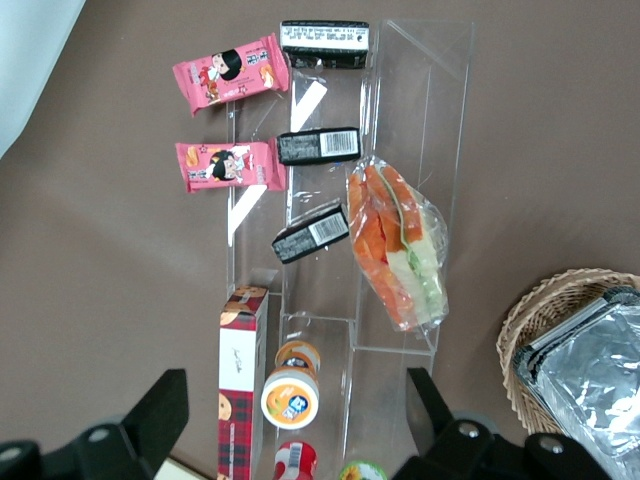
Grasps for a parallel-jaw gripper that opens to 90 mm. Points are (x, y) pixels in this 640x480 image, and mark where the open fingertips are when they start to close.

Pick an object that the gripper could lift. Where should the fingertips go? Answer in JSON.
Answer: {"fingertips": [[278, 44], [376, 32]]}

